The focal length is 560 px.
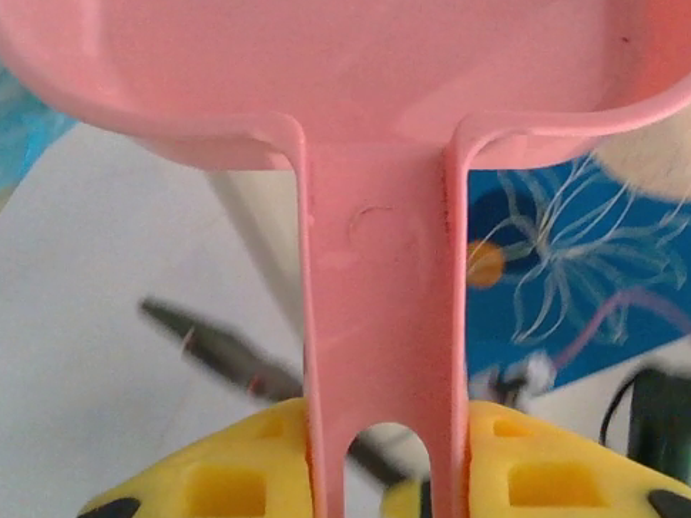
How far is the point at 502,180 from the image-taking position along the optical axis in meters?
0.686

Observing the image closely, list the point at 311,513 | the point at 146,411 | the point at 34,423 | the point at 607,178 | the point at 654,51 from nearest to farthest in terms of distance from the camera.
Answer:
the point at 311,513 → the point at 654,51 → the point at 34,423 → the point at 146,411 → the point at 607,178

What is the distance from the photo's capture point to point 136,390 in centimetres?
55.6

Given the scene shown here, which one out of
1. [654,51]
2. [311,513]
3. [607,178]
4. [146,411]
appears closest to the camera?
[311,513]

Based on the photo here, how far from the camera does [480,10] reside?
12.0 cm

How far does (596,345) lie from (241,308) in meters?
0.447

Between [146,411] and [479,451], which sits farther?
[146,411]

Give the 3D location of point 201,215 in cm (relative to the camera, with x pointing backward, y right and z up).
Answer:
(-74.6, -18.7, 5.8)

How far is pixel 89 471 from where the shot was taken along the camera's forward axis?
19.22 inches

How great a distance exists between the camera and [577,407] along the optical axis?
0.710 metres

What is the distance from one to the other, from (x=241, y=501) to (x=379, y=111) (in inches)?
3.07

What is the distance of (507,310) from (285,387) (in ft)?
1.333

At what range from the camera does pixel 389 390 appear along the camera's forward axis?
82 millimetres

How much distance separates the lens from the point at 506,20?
0.391 ft

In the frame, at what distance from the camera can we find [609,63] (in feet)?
0.374

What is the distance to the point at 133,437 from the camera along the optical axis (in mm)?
532

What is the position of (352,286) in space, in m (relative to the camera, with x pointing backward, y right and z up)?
(-0.080, 0.001, -0.004)

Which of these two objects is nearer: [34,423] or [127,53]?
[127,53]

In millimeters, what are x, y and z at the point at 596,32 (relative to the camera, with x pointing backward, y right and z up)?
(-117, 55, 50)

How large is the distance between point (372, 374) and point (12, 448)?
46.9cm

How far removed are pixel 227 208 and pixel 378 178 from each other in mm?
738

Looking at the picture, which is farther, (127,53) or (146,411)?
(146,411)
